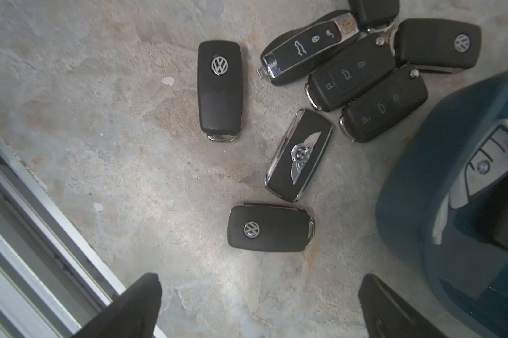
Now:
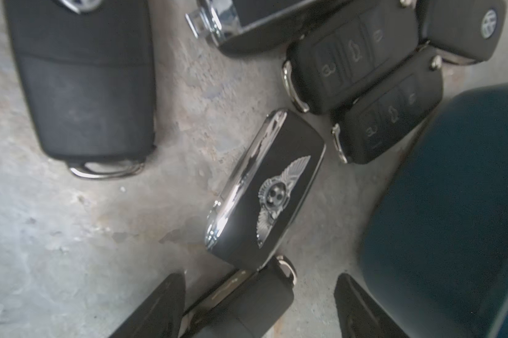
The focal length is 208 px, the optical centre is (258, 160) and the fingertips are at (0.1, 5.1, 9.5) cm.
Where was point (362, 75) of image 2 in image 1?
[353, 86]
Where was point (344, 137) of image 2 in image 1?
[349, 125]
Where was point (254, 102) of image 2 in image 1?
[291, 108]
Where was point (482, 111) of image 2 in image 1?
[454, 100]
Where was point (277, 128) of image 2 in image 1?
[298, 118]
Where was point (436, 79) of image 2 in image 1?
[419, 84]
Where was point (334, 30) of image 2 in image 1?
[332, 65]
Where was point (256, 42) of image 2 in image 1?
[289, 77]
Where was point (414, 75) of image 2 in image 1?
[395, 83]
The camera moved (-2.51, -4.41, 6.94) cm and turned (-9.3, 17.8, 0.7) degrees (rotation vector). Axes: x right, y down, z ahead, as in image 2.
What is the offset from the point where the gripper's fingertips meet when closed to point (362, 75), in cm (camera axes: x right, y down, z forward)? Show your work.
Same point in image 1: (353, 86)
Lens distortion: small
Without the rotation = (353, 86) rotated by (9.3, -17.8, -0.7) degrees = (285, 53)
Parallax in x = 285 − 362 = -77 px
Pixels from centre = 285 − 258 = 27 px
Depth = (focal length × move right − pixels from centre × move ahead) / parallax = (208 × (-2.51) − 27 × 6.94) / (-77) = (-522.08 − 187.38) / (-77) = -709.46 / (-77) = 9.2 cm
Right of the camera ≈ 4.6 cm
Down from the camera ≈ -3.5 cm
Offset = (right, down, depth) − fingertips = (4.6, -3.5, 9.2) − (0.1, 5.1, 9.5) = (4.5, -8.6, -0.3) cm
Between the fingers? no
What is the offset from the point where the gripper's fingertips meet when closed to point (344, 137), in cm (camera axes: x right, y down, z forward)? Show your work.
Same point in image 1: (349, 125)
Lens distortion: small
Without the rotation = (349, 125) rotated by (9.3, -17.8, -0.7) degrees = (281, 92)
Parallax in x = 281 − 344 = -63 px
Pixels from centre = 281 − 258 = 23 px
Depth = (focal length × move right − pixels from centre × move ahead) / parallax = (208 × (-2.51) − 23 × 6.94) / (-63) = (-522.08 − 159.62) / (-63) = -681.7 / (-63) = 10.8 cm
Right of the camera = (x − centre x) × depth / focal length = (344 − 258) × 10.8 / 208 = 4.5 cm
Down from the camera = (y − centre y) × depth / focal length = (137 − 160) × 10.8 / 208 = -1.2 cm
Offset = (right, down, depth) − fingertips = (4.5, -1.2, 10.8) − (0.1, 5.1, 9.5) = (4.4, -6.3, 1.3) cm
Between the fingers? no
